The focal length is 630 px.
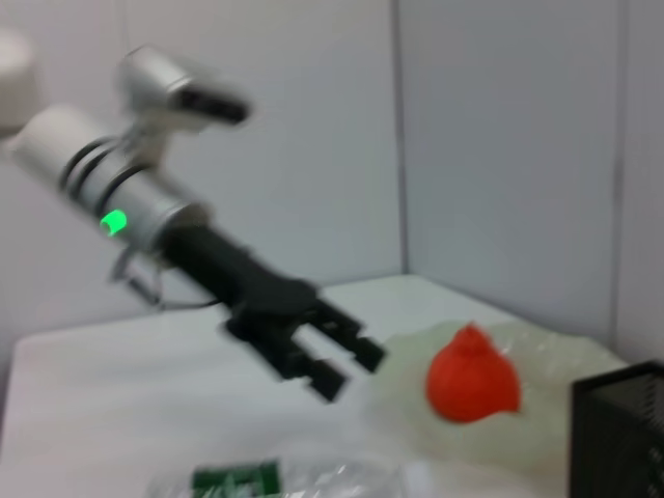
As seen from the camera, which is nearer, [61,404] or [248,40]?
[61,404]

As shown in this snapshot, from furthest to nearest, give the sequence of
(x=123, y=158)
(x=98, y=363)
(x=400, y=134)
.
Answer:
1. (x=400, y=134)
2. (x=98, y=363)
3. (x=123, y=158)

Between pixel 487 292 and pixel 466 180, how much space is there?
16.1 centimetres

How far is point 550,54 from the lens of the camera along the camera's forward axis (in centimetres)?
71.8

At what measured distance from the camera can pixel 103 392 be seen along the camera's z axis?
0.660 meters

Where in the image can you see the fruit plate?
[538, 415]

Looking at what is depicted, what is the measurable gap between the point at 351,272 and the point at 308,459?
1.782 ft

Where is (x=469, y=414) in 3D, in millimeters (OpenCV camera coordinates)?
(109, 137, 527)

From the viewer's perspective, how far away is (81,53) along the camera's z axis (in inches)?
32.58

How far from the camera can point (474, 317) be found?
2.767 feet

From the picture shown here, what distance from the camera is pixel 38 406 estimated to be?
0.634 metres

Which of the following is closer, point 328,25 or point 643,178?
point 643,178

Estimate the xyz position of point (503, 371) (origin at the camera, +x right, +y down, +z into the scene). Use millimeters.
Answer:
(143, 106, 548)

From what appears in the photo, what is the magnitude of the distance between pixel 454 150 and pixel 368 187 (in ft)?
0.572

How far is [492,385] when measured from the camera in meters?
0.535

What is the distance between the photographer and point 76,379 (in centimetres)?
69.6

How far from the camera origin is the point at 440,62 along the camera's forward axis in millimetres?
897

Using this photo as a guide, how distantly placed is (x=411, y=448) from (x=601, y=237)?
13.32 inches
